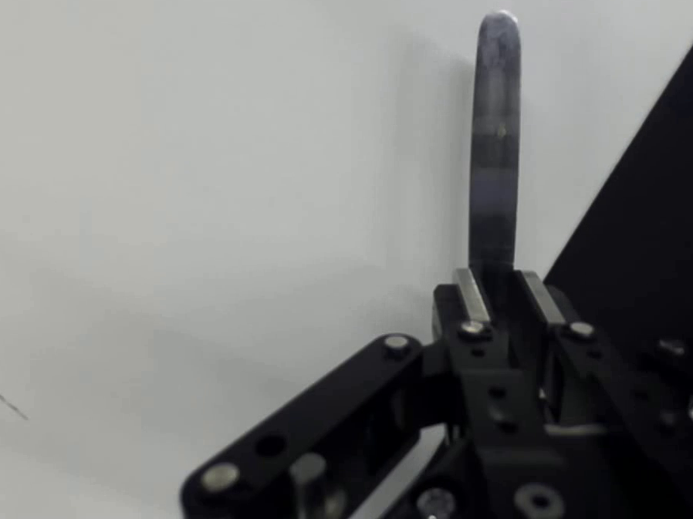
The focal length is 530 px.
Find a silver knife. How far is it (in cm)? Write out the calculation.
Position in the image: (495, 149)
Endpoints: (491, 264), (499, 11)
Size in pixels = √((499 − 491)² + (264 − 11)²) = 253 px
True size ≈ 7.7 cm
Distance from the camera = focal length × true size / size in pixels = 530 × 7.7 / 253 = 16.1 cm
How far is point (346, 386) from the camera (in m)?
0.107
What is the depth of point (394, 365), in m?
0.114
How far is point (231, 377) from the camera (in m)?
0.210
